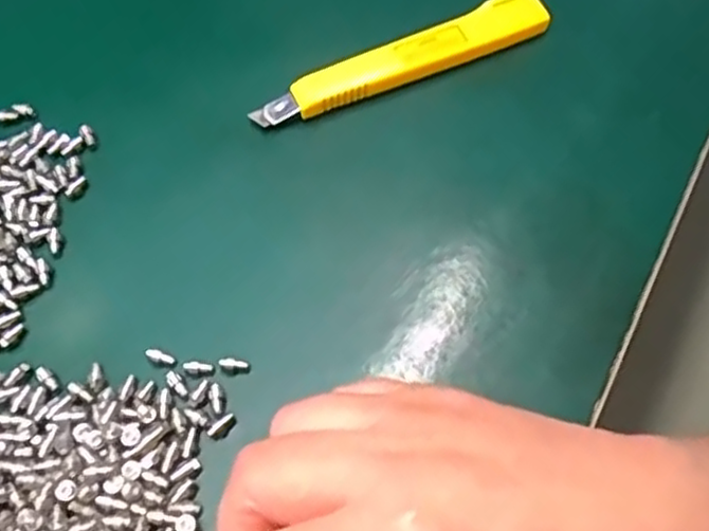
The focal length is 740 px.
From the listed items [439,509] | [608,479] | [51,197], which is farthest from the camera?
[51,197]

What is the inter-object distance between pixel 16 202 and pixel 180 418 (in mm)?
113

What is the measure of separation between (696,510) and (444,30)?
204mm

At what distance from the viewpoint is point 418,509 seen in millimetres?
180

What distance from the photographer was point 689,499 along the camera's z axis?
0.21m

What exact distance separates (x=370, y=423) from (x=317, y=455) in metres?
0.02

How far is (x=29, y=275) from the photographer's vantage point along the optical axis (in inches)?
10.74

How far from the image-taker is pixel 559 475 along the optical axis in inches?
7.75

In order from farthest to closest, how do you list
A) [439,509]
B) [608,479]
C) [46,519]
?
[46,519] > [608,479] > [439,509]

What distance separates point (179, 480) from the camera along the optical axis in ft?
0.78

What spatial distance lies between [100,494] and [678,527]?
6.65 inches

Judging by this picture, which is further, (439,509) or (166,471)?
(166,471)

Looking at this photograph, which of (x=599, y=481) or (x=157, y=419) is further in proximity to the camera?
(x=157, y=419)

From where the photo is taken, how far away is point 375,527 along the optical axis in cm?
18.0

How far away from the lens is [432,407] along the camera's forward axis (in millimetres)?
210

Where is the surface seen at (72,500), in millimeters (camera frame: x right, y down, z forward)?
(-86, 72, 227)

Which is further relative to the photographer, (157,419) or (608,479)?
(157,419)

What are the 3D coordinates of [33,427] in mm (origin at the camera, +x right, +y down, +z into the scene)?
(-106, 54, 246)

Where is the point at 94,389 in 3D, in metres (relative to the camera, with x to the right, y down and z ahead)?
(-0.088, 0.042, 0.253)

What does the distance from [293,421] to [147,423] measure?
5.9 cm

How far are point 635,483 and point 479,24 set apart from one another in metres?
0.19

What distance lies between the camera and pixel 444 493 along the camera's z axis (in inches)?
7.20

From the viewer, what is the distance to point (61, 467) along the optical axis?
0.765 ft
